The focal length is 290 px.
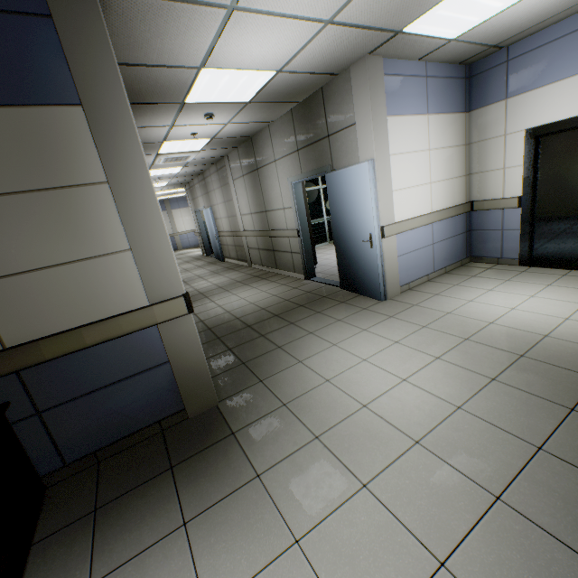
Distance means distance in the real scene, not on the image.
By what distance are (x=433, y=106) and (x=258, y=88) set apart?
8.71 feet

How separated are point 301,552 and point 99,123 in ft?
9.58

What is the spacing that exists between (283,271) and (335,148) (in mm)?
3430

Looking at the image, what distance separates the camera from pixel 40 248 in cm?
198

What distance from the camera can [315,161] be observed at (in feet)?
16.7

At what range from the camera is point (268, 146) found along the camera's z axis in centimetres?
624

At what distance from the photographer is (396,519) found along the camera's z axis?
157 centimetres

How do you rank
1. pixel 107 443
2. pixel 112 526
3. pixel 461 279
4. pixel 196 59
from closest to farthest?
pixel 112 526 → pixel 107 443 → pixel 196 59 → pixel 461 279

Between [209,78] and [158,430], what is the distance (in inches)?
153

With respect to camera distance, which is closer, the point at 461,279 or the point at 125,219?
the point at 125,219

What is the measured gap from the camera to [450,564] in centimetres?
135

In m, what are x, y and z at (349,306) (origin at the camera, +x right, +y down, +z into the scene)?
(0.95, 0.28, 4.57)

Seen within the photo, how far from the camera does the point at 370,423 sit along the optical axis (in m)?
2.24

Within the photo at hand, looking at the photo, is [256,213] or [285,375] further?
[256,213]

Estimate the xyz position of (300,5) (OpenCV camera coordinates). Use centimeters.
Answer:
(10, -242, 247)

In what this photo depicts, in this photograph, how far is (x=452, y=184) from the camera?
4.98 meters

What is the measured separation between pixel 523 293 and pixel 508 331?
1.19 metres

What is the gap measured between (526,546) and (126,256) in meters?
2.93

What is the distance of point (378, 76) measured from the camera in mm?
3777

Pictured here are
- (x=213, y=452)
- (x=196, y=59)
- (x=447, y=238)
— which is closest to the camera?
(x=213, y=452)

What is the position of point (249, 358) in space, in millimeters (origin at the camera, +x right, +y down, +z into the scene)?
(-482, 859, 3545)

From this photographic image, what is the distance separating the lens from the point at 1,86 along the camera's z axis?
5.80 ft

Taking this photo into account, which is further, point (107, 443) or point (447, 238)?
point (447, 238)
